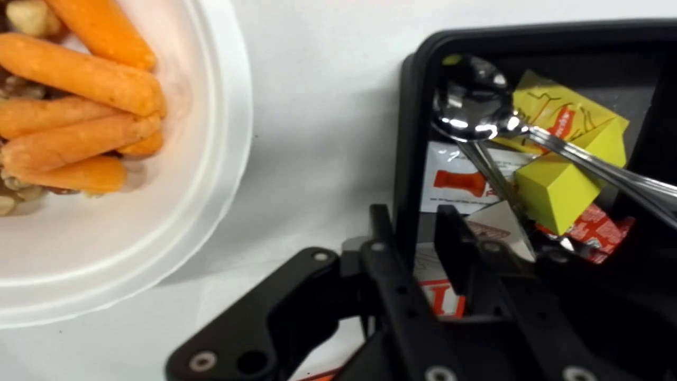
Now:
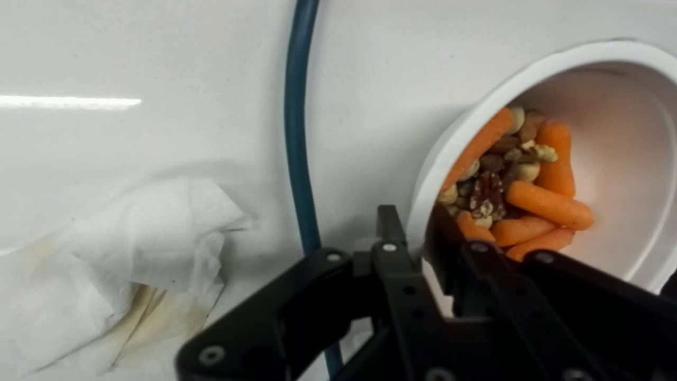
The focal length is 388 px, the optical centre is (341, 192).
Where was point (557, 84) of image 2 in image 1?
out of view
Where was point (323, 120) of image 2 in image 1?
out of view
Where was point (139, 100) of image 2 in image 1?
out of view
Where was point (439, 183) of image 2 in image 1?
out of view
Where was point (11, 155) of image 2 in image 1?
out of view
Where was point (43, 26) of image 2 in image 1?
out of view
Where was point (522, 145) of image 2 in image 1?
out of view
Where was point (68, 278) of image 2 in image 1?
out of view
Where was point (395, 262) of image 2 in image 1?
on the gripper
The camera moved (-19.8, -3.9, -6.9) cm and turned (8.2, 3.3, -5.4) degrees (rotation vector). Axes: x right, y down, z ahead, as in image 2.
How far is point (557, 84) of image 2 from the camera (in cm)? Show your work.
In image 1: out of view, so can't triangulate
Depth by eye ~ 16.9 cm
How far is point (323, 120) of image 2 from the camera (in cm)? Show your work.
In image 1: out of view, so can't triangulate
Depth by eye ~ 17.5 cm
